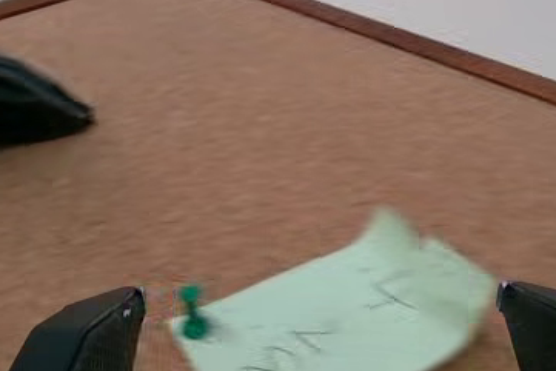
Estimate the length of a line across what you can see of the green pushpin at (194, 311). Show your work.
Real size ≈ 1.4 cm
Opposite edges: (193, 285), (196, 339)
Size in the image = √((196 - 193)² + (339 - 285)²) = 54 px
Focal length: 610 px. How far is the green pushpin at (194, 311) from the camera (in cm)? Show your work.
Depth = focal length × real size / size in the image = 610 × 1.4 / 54 = 15.8 cm
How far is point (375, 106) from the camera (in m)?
0.250
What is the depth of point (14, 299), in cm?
16.7
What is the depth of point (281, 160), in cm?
21.9
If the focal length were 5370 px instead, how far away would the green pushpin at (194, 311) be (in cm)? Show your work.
Depth = focal length × real size / size in the image = 5370 × 1.4 / 54 = 139.2 cm
